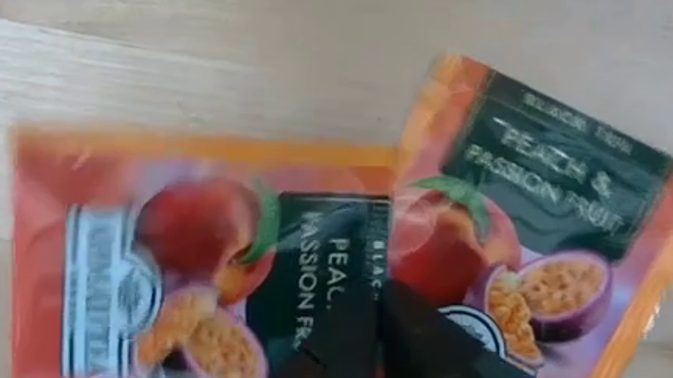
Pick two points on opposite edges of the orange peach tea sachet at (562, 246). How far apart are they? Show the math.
Real size ≈ 5.6 cm
Edge pixels: (401, 165), (661, 296)
Size in pixels = √((661 - 401)² + (296 - 165)²) = 291 px
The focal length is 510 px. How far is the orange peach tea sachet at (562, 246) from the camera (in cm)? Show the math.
Distance from the camera = focal length × real size / size in pixels = 510 × 5.6 / 291 = 9.8 cm
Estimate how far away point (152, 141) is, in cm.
10.0
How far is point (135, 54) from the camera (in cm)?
9.9
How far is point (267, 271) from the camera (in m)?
0.097
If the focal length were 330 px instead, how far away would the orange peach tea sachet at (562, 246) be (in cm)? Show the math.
Distance from the camera = focal length × real size / size in pixels = 330 × 5.6 / 291 = 6.4 cm
